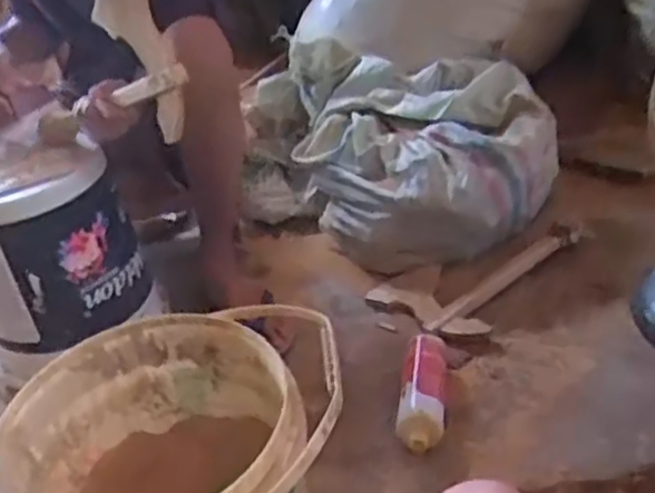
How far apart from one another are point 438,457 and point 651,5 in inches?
37.83

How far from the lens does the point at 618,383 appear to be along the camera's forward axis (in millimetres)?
1287

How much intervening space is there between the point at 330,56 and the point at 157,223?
0.48 metres

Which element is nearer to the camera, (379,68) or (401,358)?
(401,358)

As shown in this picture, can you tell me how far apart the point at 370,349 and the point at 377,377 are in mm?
54

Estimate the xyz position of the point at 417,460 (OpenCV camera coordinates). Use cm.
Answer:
(13.9, 33.1, 118.9)

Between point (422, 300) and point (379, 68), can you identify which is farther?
point (379, 68)

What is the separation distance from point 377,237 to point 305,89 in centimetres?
40.8

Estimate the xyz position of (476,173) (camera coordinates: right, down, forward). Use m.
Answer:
(0.254, -0.125, 1.310)

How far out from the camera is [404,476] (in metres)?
1.16

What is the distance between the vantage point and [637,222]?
5.161 feet

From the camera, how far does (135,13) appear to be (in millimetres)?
972

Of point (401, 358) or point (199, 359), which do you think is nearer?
point (199, 359)

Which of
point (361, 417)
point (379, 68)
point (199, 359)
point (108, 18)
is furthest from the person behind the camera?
point (379, 68)

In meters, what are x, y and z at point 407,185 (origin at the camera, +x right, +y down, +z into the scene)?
(0.139, -0.106, 1.336)

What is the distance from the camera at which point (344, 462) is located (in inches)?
45.67

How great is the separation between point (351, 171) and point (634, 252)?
64.7cm

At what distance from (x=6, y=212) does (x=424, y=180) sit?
669 mm

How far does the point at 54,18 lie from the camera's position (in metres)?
1.37

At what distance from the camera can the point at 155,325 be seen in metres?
0.87

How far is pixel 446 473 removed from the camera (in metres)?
1.19

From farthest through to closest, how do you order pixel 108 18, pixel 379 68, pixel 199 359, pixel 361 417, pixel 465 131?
pixel 379 68, pixel 465 131, pixel 361 417, pixel 108 18, pixel 199 359

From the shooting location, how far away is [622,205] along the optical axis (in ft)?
5.09
